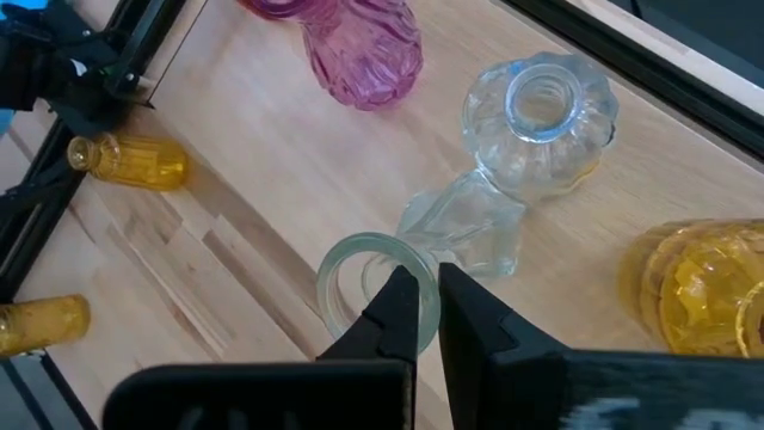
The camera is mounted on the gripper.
As the camera sees it, on which side, left or right, is the yellow vase at [131, 160] free to be touched without a sideways swipe also catching the pink vase at [362, 36]?
Answer:
left
Sweeping your gaze from the left side of the picture, which of the pink vase at [362, 36] or the yellow vase at [131, 160] would you notice later?
Answer:
the pink vase
Which wording, farther from or closer to, turns 'the pink vase at [362, 36] is ___ the lens than the yellow vase at [131, 160]' into a correct statement?
Answer:
closer to
Suppose the pink vase at [362, 36] and the yellow vase at [131, 160] were aligned directly in front of the lens, one behind the other. Which would hide the other, the yellow vase at [131, 160] or the pink vase at [362, 36]?
Answer:
the pink vase
